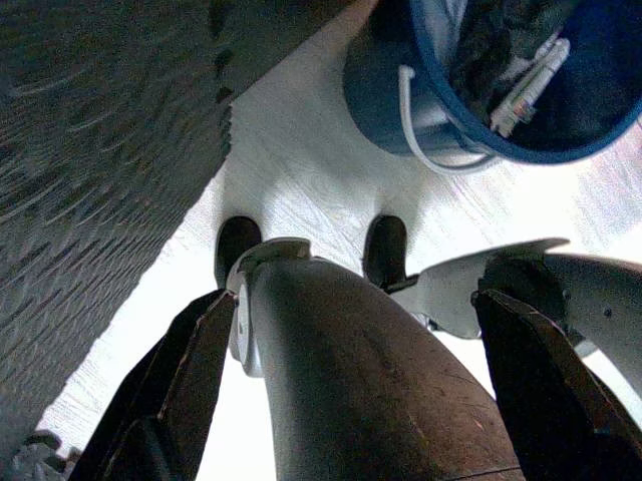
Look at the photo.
point (479,64) vs point (187,244), which is further away
(A) point (479,64) (B) point (187,244)
(B)
point (631,184) vs point (501,318), which is further away
(A) point (631,184) (B) point (501,318)
(A)
point (317,346) vs point (300,156), which is further away
(A) point (300,156) (B) point (317,346)
(A)
Need depth of point (516,322) from the camera.
(A) 35 cm (B) 18 cm (C) 9 cm (D) 68 cm
(C)
How far is point (501,318) from point (187,244)?
(A) 254 cm (B) 25 cm (C) 117 cm (D) 54 cm
(D)
For the log: distance between point (631,184) and point (300,156)?
(A) 124 cm (B) 64 cm
(B)
